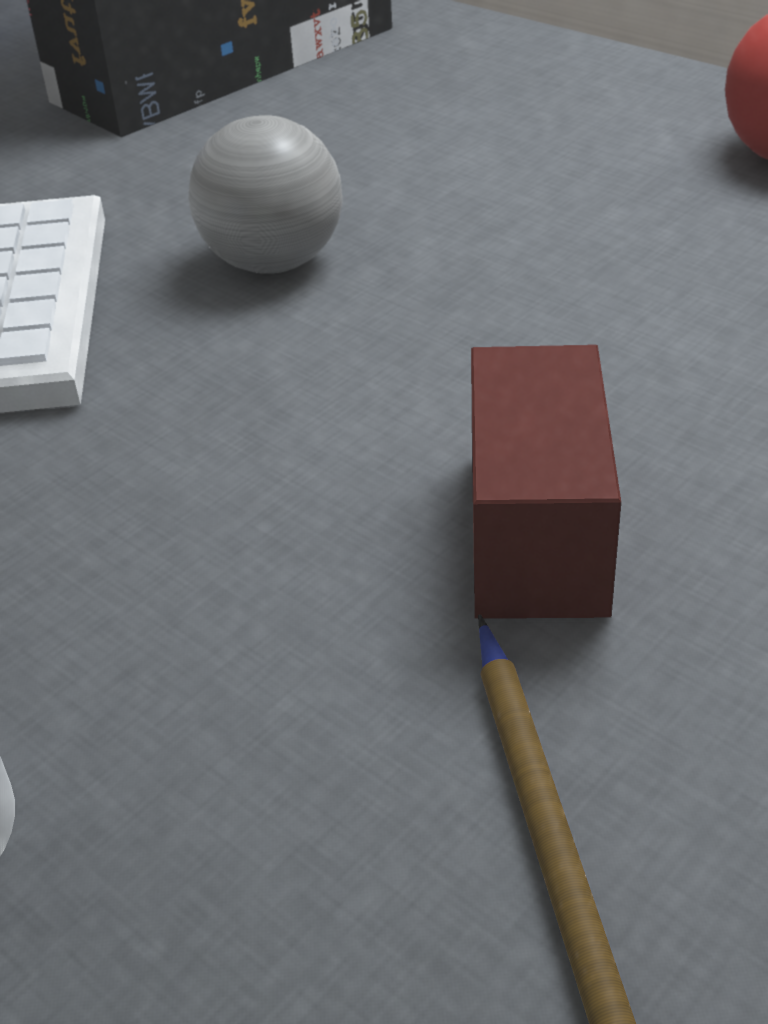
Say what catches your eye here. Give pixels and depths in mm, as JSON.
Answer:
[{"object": "ball", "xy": [265, 194], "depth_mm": 457}]

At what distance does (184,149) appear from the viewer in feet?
1.917

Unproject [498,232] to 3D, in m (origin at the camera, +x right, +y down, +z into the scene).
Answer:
(0.045, -0.109, 0.512)

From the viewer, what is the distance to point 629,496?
0.387 m

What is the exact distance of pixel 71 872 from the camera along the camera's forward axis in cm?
29.7

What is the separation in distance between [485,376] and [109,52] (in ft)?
0.993

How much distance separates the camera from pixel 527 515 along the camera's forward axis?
0.326 metres

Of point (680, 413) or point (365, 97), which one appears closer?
point (680, 413)

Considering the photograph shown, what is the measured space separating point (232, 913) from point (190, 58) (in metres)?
0.437

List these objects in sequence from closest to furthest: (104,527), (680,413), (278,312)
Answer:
(104,527) → (680,413) → (278,312)

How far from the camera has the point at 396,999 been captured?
269 mm

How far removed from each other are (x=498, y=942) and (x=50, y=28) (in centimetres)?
47.8

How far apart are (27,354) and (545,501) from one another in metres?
0.197

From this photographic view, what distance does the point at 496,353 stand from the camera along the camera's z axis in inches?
14.71

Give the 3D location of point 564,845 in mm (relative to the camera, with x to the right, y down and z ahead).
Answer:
(39, 73, 285)

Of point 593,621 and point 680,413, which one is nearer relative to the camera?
point 593,621

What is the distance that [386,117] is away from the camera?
1.965ft

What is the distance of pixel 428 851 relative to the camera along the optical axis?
29.6 centimetres
